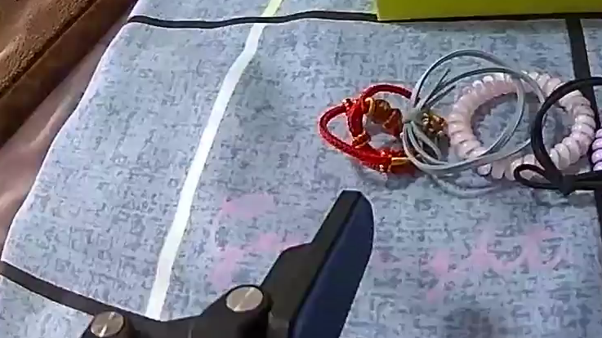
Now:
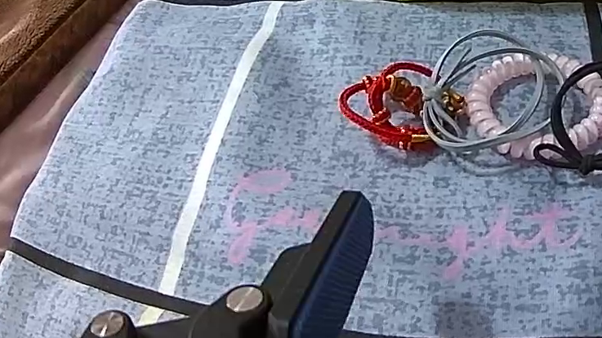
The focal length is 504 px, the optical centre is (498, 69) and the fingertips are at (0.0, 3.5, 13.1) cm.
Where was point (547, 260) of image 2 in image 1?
[529, 282]
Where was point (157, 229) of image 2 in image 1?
[142, 253]
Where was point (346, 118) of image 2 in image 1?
[326, 142]
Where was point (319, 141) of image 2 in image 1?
[302, 164]
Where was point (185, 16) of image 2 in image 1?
[168, 39]
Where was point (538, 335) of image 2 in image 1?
out of view
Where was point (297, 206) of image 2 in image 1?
[280, 230]
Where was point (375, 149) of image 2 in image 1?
[356, 172]
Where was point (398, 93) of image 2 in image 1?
[378, 115]
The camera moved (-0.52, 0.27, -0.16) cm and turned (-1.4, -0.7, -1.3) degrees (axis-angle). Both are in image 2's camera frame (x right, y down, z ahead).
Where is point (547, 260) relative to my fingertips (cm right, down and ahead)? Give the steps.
Match in image 1: (529, 282)
Lens distortion: large, but it mostly cancels out here
Corrected for the turn = (529, 282) rotated by (1.4, 0.7, 1.3) degrees = (530, 268)
Shift in x = 530 - 547 = -17 px
Pixels from centre = 530 - 498 = 32 px
Depth = (focal length × move right - pixels from centre × move ahead) / shift = (504 × (-0.52) - 32 × (-0.16)) / (-17) = (-262.08 - (-5.12)) / (-17) = -256.96 / (-17) = 15.1 cm
Right of the camera ≈ 1.6 cm
Down from the camera ≈ 6.1 cm
Offset = (right, down, depth) - fingertips = (1.6, 6.1, 15.1) - (0.0, 3.5, 13.1) = (1.6, 2.6, 2.0) cm
Is that point where the fingertips would close? no
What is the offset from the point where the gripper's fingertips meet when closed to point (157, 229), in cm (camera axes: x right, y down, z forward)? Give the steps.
Match in image 1: (142, 253)
Lens distortion: too large to triangulate
Estimated depth ≈ 14.9 cm
Right of the camera ≈ -12.7 cm
Down from the camera ≈ 5.9 cm
Offset = (right, down, depth) - fingertips = (-12.7, 5.9, 14.9) - (0.0, 3.5, 13.1) = (-12.7, 2.4, 1.8) cm
Is that point where the fingertips would close? no
